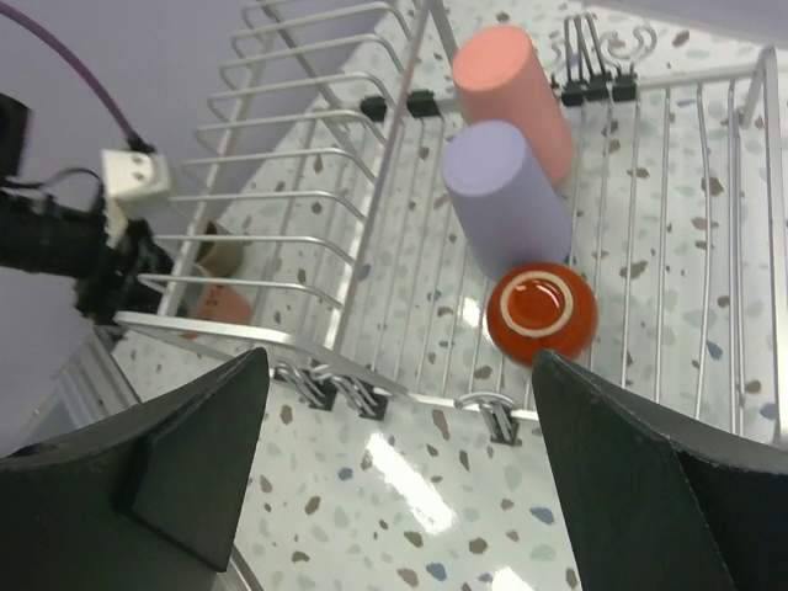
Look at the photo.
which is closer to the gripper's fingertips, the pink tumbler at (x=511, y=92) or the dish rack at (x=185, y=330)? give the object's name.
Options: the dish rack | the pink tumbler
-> the dish rack
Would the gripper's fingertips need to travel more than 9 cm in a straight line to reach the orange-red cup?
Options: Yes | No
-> Yes
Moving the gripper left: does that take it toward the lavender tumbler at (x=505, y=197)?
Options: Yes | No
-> No
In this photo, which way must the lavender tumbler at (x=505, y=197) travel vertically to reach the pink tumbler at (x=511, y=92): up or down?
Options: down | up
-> up
